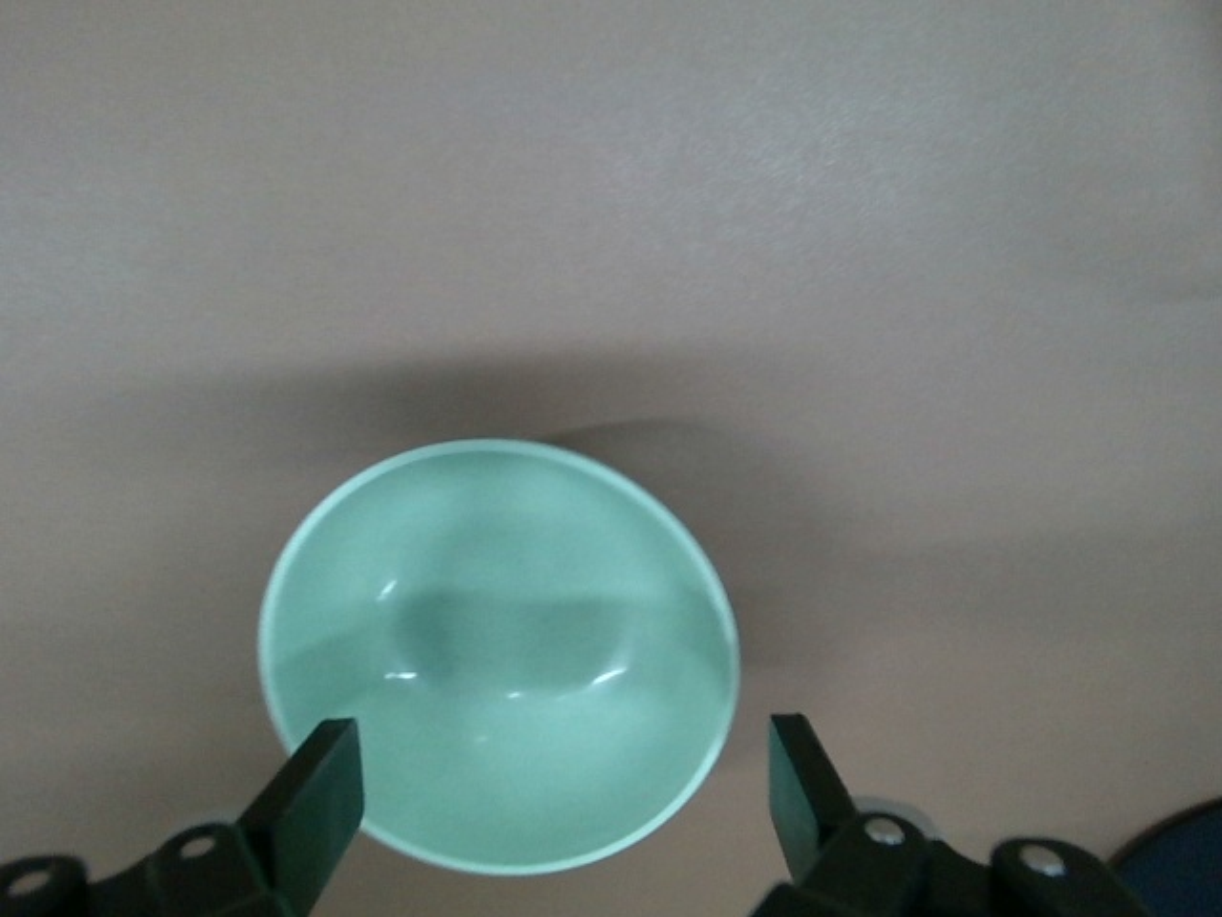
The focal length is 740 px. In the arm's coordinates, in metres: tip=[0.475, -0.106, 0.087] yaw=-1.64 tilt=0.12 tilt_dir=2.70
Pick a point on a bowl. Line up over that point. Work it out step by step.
Bowl: pixel (501, 650)
Spot straight below the gripper: (591, 584)
Error right in the picture ≈ -0.032 m
Error up in the picture ≈ -0.025 m
Picture right, in the arm's axes = (cos(yaw), sin(yaw)) = (cos(-1.64), sin(-1.64)) = (-0.069, -0.998)
Picture up, in the arm's axes = (-sin(yaw), cos(yaw)) = (0.998, -0.069)
Move = error right · picture right + error up · picture up = -0.032 · (-0.069, -0.998) + (-0.025) · (0.998, -0.069) = (-0.023, 0.034) m
Target = tip + move = (0.475, -0.106) + (-0.023, 0.034) = (0.452, -0.072) m
Length of the move = √((-0.023)² + 0.034²) = 0.041 m
Lined up before the move (within 0.02 m)? 0.041 ≥ 0.02, so no
